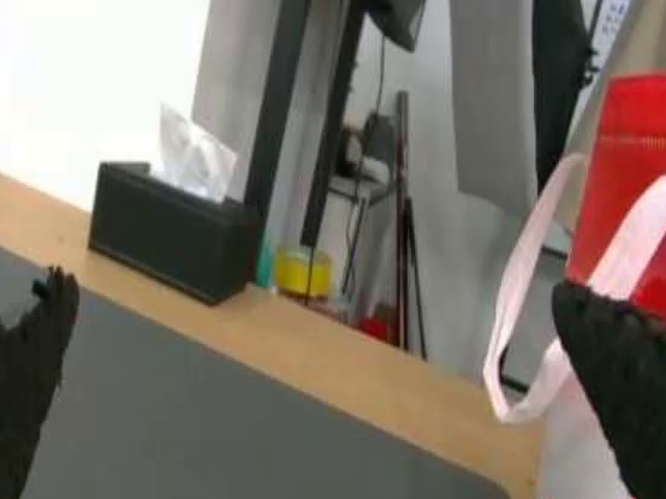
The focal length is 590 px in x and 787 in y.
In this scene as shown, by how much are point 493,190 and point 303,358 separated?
4.603ft

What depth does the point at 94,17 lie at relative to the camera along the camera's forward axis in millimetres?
934

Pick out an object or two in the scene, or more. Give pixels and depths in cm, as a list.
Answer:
- mat (176, 489): 40.8 cm

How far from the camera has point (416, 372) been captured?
0.806 metres

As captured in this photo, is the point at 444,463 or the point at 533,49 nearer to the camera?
the point at 444,463

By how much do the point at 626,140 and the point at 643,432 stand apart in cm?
24.7

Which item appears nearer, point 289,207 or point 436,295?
point 289,207

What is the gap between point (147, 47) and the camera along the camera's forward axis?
0.918m

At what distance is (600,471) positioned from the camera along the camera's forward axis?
0.325 meters

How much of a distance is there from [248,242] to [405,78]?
2495 millimetres

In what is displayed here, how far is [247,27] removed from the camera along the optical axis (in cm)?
102.7

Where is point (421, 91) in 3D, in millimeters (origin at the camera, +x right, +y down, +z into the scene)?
(452, -609, 3173)

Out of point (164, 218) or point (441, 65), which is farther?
point (441, 65)

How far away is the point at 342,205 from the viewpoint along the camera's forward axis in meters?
2.115

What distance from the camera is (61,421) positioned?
429 mm

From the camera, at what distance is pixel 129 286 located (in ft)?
2.330

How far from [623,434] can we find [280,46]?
3.107 ft

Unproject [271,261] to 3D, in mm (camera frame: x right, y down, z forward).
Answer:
(-126, 21, 1170)
